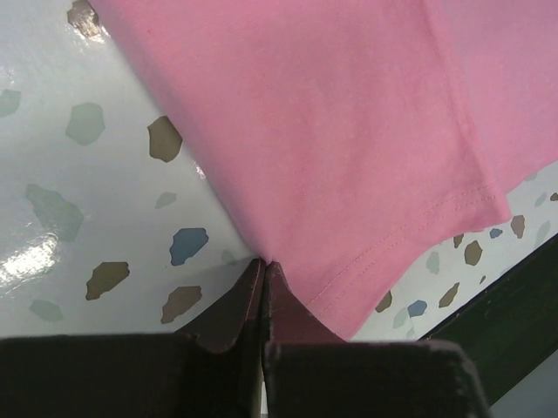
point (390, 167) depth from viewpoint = 6.1 in
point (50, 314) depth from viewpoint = 4.8 in
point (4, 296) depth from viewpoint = 4.5 in
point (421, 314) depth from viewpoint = 8.2 in
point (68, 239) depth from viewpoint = 4.6 in
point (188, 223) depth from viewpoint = 5.2 in
